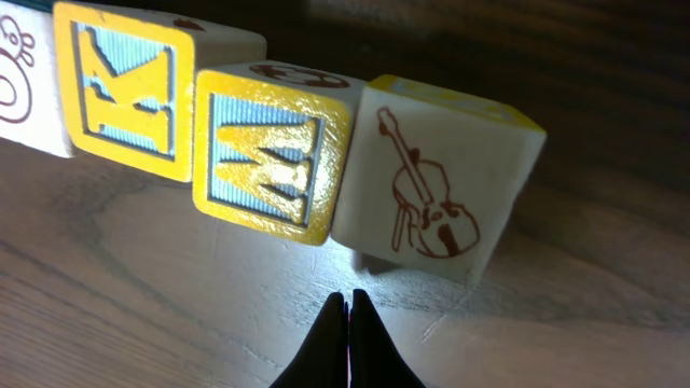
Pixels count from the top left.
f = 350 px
How far does the camera sit from the surface at (96, 139), in cm? Digits only.

7.5

How far does the camera sit from the surface at (95, 136), in cm? Digits only.

7.5

How far does the camera sit from the surface at (428, 312), in cm? Digits only.

10.7

How far does the camera sit from the surface at (350, 244), in cm? Digits only.

6.9

How far does the camera sit from the surface at (69, 23), in cm? Digits only.

6.7

How far does the camera sit from the surface at (138, 308), in cm? Digits only.

14.1

How far is the surface at (398, 135) from me, looking through this camera, in cm? Digits only.

5.9

Estimate the real-world distance between the surface at (428, 312) and the surface at (95, 136). Use cm. Digits only.

9.9

